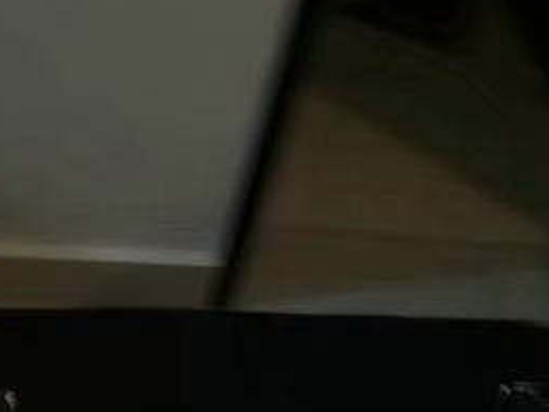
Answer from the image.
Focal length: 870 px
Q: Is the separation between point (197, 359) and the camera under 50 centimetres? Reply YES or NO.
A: NO
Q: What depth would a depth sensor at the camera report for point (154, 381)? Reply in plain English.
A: It's about 88.3 centimetres away.
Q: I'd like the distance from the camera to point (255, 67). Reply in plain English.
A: The camera is 96.6 centimetres from point (255, 67).
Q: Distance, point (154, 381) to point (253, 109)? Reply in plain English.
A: I'd say 33.2 centimetres.
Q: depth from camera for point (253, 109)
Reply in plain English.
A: Around 101.0 centimetres.
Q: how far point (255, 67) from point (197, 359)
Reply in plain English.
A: The distance is about 32.4 centimetres.
